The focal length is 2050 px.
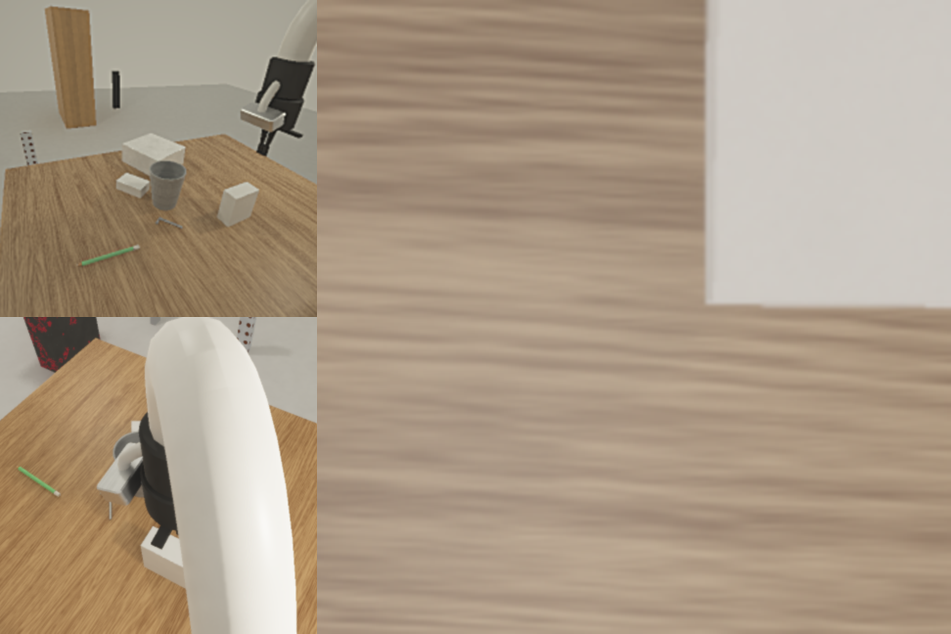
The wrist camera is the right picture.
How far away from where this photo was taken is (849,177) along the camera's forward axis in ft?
0.60

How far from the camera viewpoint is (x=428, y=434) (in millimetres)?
288

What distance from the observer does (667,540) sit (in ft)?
0.96

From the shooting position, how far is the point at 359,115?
27.0 centimetres
